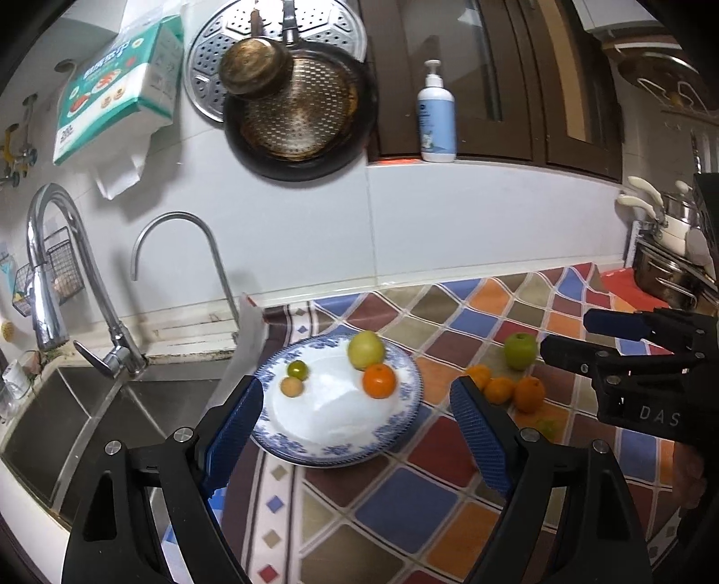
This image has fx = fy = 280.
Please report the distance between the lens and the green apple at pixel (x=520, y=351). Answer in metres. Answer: Roughly 0.298 metres.
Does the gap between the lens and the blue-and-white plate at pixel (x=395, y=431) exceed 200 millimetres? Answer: Yes.
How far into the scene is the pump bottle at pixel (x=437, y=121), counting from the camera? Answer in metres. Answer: Roughly 0.358 metres.
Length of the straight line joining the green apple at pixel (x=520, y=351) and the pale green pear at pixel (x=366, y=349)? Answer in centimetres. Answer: Roughly 19.6 centimetres.
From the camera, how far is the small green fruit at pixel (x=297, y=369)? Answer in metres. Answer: Roughly 0.341 metres.
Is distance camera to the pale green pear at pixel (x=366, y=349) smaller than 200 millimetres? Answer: No.
